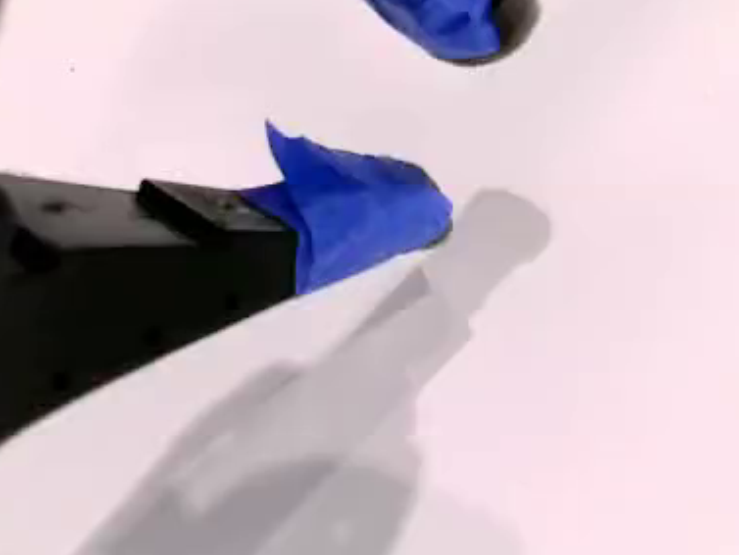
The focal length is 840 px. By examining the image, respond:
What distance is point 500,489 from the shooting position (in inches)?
4.89

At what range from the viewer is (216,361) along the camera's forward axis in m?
0.165

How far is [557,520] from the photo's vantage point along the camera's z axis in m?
0.118

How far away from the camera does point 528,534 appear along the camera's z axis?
119 millimetres

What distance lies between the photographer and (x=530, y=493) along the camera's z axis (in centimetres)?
12.2
